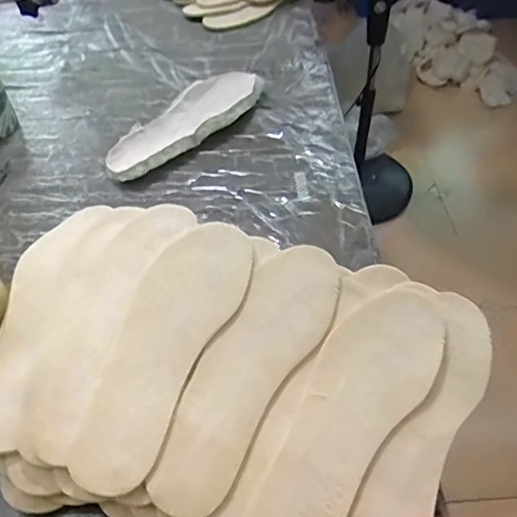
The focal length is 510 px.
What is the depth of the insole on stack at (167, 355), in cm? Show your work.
Edges: (227, 224), (85, 488)
True span ≈ 26.3 cm
Apparent span = sqrt((227 - 85)^2 + (488 - 224)^2) = 300 px
Distance = focal length * true span / apparent span = 510 * 26.3 / 300 = 44.7 cm
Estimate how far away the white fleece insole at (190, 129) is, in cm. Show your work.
Edges: (107, 172), (256, 74)
True span ≈ 25.6 cm
Apparent span = sqrt((256 - 107)^2 + (172 - 74)^2) = 178 px
Distance = focal length * true span / apparent span = 510 * 25.6 / 178 = 73.3 cm
